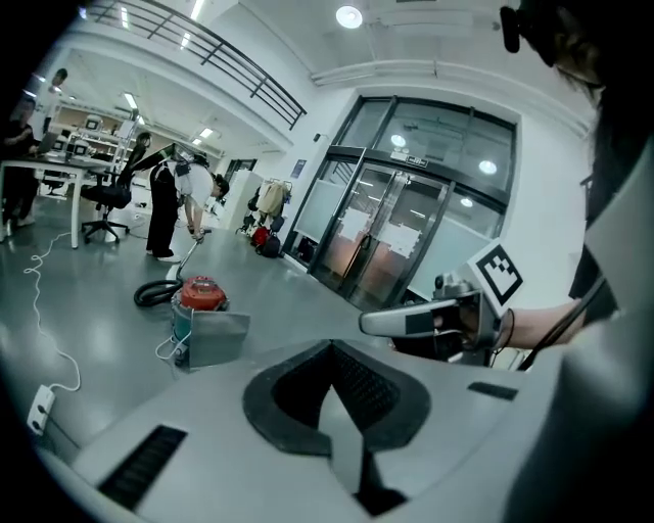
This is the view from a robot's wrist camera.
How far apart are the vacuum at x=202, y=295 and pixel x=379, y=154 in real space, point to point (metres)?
3.27
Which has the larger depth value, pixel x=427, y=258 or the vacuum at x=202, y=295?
pixel x=427, y=258
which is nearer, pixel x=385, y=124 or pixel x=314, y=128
pixel x=385, y=124
